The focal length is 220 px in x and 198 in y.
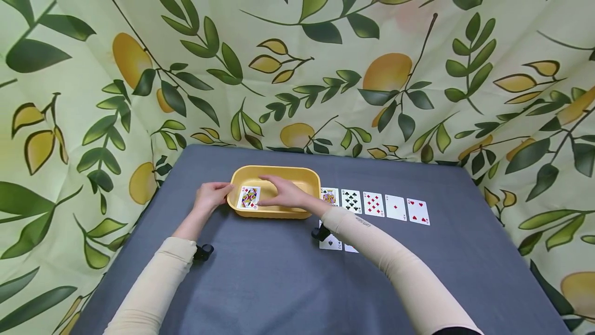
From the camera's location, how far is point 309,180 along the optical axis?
2.075 feet

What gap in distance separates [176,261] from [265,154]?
468 mm

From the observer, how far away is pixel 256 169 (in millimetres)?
695

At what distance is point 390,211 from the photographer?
0.624 metres

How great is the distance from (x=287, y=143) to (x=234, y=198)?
26.7 centimetres

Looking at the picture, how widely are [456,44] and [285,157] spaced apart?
54.8 centimetres

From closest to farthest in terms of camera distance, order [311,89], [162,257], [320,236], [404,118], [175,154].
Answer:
[162,257] < [320,236] < [311,89] < [404,118] < [175,154]

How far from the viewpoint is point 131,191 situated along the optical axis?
0.496 meters

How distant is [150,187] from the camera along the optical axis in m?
0.570

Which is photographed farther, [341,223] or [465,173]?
[465,173]

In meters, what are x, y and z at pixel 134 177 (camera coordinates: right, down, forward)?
(-0.373, 0.025, 0.497)

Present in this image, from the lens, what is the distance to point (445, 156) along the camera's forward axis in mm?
707

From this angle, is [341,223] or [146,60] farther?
[146,60]

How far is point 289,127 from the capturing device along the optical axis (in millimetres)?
666

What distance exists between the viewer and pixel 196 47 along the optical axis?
494mm

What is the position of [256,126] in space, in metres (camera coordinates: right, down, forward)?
(-0.126, -0.145, 0.674)

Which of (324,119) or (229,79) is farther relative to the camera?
(324,119)

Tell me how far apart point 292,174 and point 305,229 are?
0.181m

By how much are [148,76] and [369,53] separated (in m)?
0.518

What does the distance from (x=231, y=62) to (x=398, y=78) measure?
39.8 centimetres

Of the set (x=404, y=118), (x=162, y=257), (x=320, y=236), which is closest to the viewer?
(x=162, y=257)

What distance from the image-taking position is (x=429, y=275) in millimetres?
308

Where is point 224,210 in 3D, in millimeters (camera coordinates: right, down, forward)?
(-199, 130, 595)
